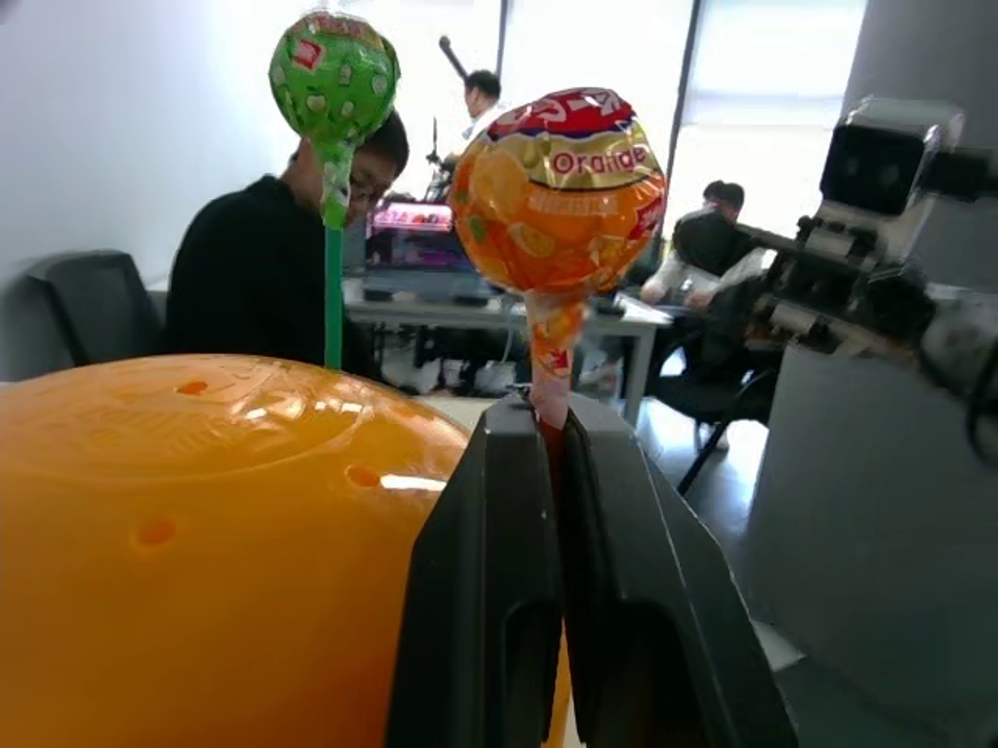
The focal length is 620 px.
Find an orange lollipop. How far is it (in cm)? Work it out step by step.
Location: (559, 186)
Edges: (500, 285), (664, 212)
Span in pixels = √((664 - 500)² + (285 - 212)²) = 180 px
True span ≈ 2.6 cm
Depth = focal length · true span / span in pixels = 620 · 2.6 / 180 = 9.0 cm
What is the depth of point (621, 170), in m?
0.08
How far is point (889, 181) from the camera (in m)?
0.26
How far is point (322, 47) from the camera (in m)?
0.14
